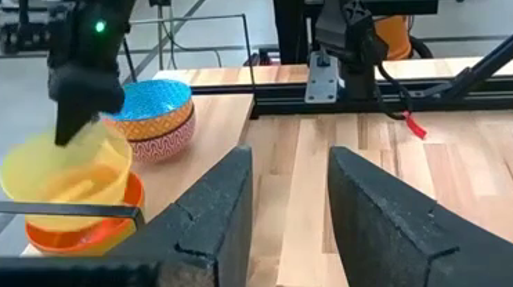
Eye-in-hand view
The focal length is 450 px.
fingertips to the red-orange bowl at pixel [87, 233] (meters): 0.363
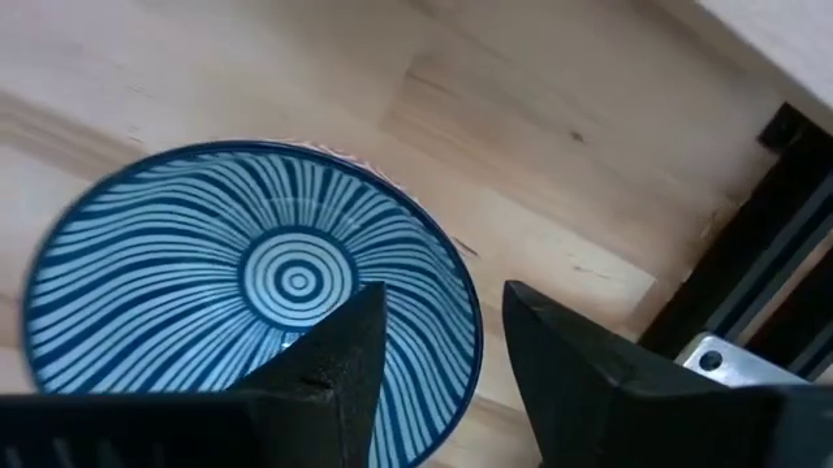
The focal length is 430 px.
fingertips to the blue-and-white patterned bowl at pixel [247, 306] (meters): 0.087
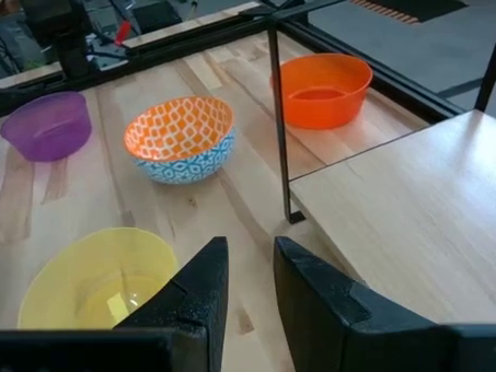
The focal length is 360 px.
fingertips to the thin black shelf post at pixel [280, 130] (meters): 0.168
